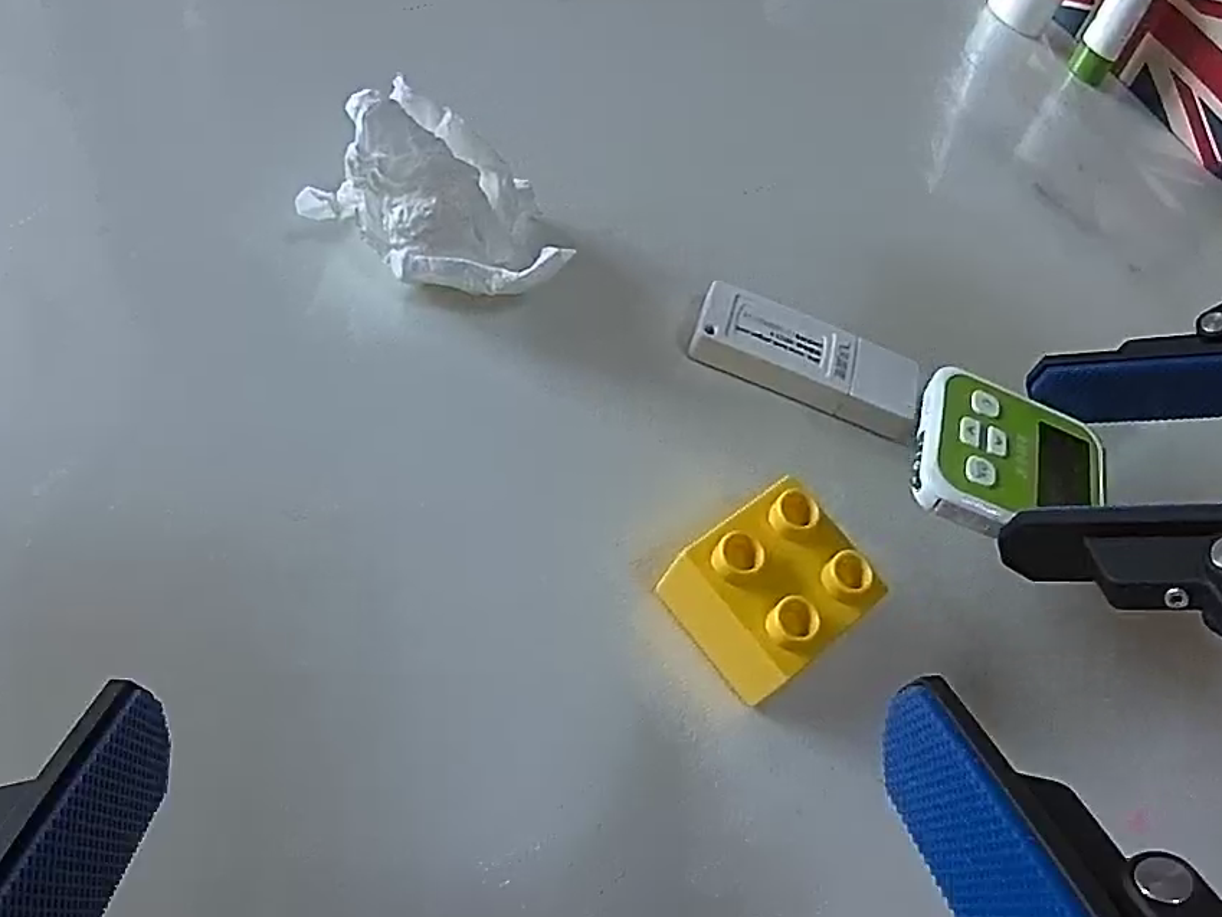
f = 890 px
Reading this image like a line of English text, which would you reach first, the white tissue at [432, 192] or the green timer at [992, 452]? the white tissue
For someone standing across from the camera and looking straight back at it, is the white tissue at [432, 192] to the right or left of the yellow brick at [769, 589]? right
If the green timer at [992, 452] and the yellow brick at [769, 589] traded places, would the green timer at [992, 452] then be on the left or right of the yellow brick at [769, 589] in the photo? left
